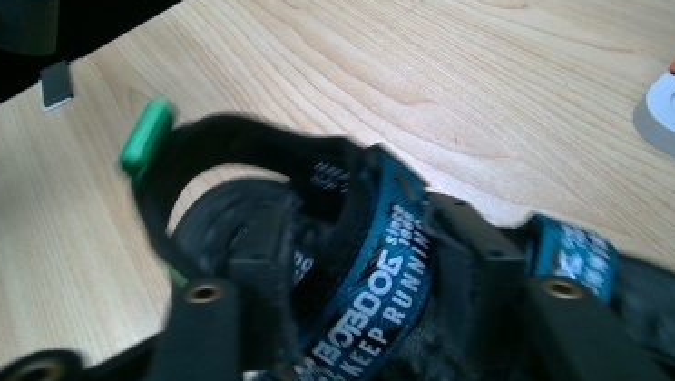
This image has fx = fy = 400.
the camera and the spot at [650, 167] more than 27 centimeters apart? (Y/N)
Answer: N
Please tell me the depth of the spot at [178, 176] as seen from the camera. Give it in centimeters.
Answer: 10.7 centimeters
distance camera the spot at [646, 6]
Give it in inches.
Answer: 9.1 inches
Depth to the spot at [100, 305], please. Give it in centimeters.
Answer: 18.2 centimeters
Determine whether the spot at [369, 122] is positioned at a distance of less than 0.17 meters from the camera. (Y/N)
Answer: N
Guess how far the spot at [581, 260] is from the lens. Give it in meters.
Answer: 0.090 meters
